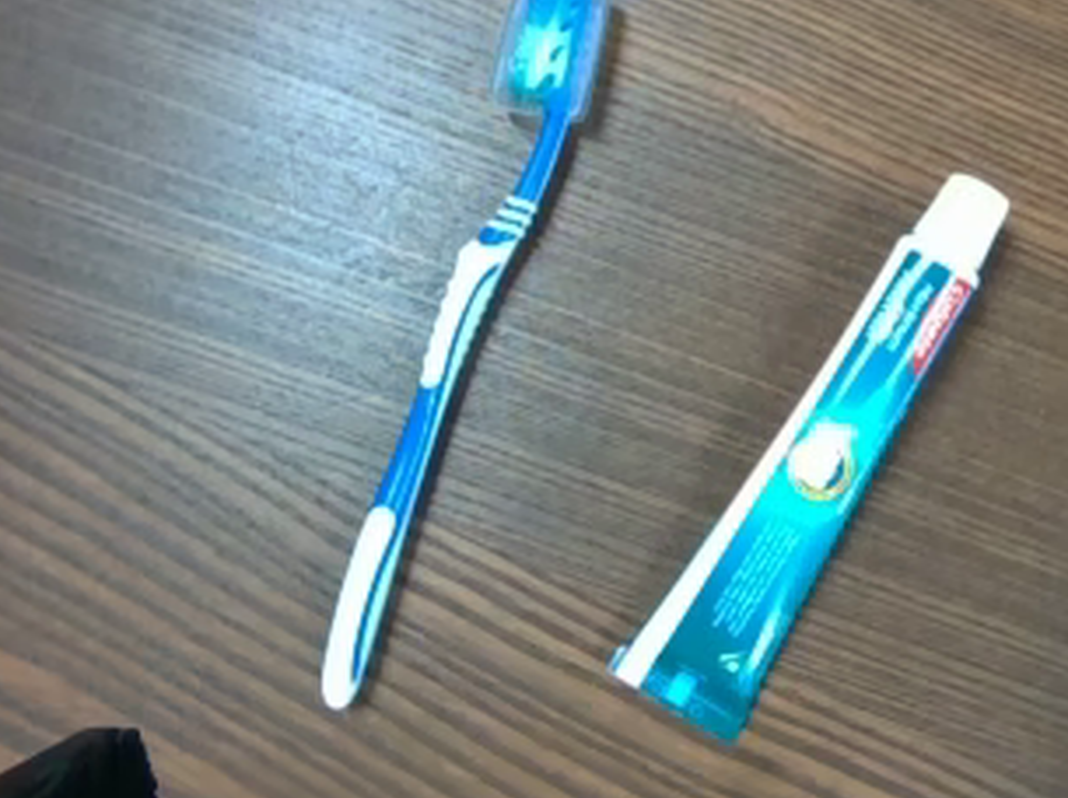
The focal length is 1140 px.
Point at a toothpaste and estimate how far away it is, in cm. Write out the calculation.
Pixel: (698, 656)
Edges: (668, 709), (982, 186)
Apparent size = √((982 - 668)² + (709 - 186)²) = 610 px
Real size ≈ 14.3 cm
Depth = focal length · real size / apparent size = 1140 · 14.3 / 610 = 26.7 cm
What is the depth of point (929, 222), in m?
0.264
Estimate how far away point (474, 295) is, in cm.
27.5
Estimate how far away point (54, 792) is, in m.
0.082
